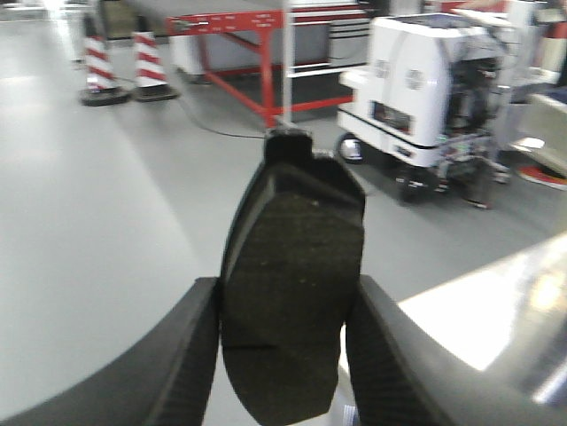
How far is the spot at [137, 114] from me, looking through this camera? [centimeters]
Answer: 329.2 cm.
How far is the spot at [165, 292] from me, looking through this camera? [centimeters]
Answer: 165.5 cm.
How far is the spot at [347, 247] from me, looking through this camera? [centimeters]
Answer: 11.1 cm.
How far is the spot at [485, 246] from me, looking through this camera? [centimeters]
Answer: 189.7 cm.
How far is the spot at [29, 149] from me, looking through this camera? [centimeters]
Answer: 272.4 cm.
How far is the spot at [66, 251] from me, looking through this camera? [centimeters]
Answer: 186.6 cm.
